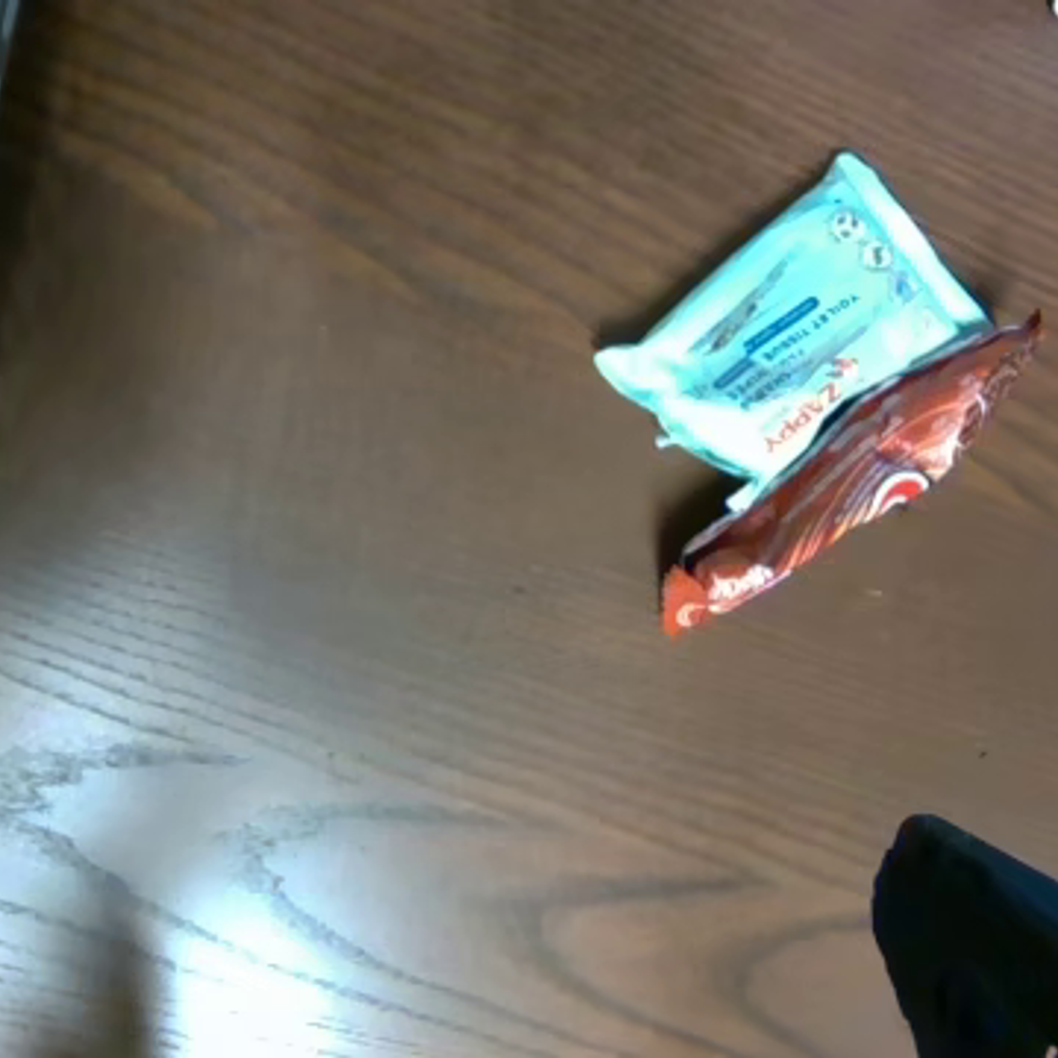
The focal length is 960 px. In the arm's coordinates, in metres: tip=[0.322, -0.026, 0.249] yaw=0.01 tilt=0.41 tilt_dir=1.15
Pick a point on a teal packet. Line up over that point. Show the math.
Teal packet: pixel (833, 307)
Going straight down, the gripper lands at: (290, 562)
Error right in the picture ≈ 0.189 m
Error up in the picture ≈ 0.093 m
Picture right, in the arm's axes = (cos(yaw), sin(yaw)) = (cos(0.01), sin(0.01)) = (1.000, 0.010)
Picture up, in the arm's axes = (-sin(yaw), cos(yaw)) = (-0.010, 1.000)
Move = error right × picture right + error up × picture up = 0.189 × (1.000, 0.010) + 0.093 × (-0.010, 1.000) = (0.188, 0.095) m
New position = tip + move = (0.322, -0.026) + (0.188, 0.095) = (0.510, 0.069) m
Distance to move = √(0.188² + 0.095²) = 0.211 m
Lined up before the move (within 0.02 m)? 0.211 ≥ 0.02, so no
